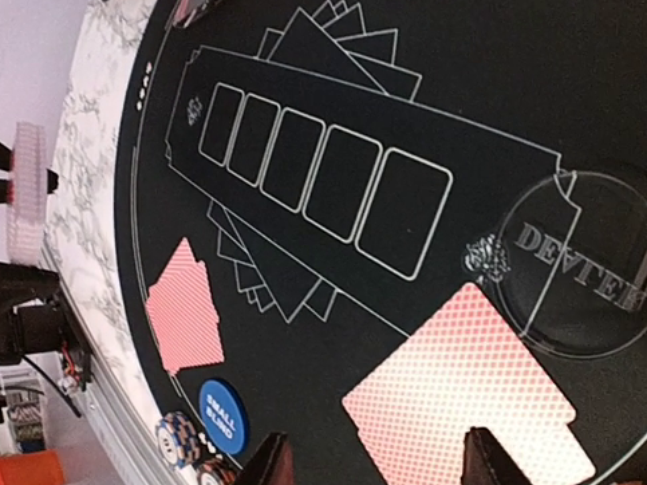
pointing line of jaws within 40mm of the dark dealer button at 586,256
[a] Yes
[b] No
[b]
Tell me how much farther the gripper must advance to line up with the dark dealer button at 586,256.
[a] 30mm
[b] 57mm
[b]
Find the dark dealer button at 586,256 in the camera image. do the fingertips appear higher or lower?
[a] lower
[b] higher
[a]
